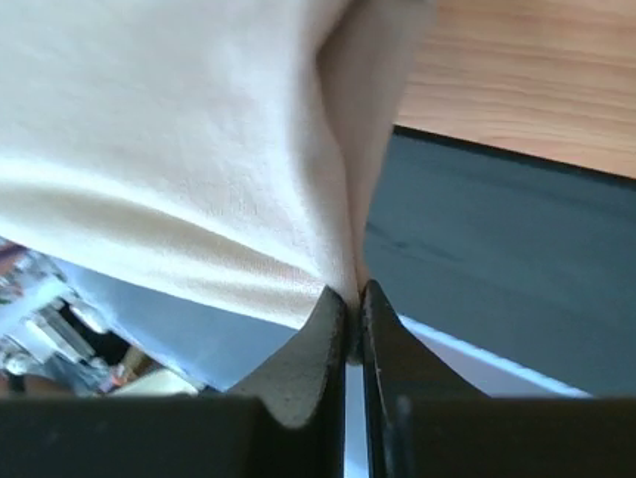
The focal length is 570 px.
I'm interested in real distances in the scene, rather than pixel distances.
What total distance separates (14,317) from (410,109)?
85.8 cm

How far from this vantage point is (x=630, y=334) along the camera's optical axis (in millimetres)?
192

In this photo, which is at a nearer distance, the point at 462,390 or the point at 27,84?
the point at 462,390

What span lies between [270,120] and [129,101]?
0.057m

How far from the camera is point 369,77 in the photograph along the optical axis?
154mm

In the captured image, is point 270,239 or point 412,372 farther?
point 270,239

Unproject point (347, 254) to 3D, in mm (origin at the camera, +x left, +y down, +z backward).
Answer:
(-8, 4, -142)

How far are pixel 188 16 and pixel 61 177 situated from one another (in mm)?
70

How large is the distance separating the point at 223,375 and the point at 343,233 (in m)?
0.593

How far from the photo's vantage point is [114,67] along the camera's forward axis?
0.628 ft

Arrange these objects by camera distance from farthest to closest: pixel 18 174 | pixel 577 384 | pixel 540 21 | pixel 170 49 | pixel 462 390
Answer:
pixel 577 384, pixel 18 174, pixel 170 49, pixel 540 21, pixel 462 390

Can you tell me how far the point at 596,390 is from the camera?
9.02 inches

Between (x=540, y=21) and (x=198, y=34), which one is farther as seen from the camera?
(x=198, y=34)

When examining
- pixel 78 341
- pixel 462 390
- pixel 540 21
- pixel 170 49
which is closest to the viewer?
pixel 462 390

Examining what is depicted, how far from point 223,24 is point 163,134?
1.53 inches

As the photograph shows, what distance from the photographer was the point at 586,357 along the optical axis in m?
0.218

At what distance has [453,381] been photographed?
8.3 cm

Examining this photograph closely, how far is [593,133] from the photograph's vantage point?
15.0 centimetres

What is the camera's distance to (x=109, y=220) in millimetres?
193

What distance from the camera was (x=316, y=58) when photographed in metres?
0.154

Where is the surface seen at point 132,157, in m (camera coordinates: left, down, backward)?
(0.058, -0.026, -0.184)

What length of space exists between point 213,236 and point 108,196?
1.68 inches

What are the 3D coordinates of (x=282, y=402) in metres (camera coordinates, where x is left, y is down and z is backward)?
(0.004, 0.021, -0.075)
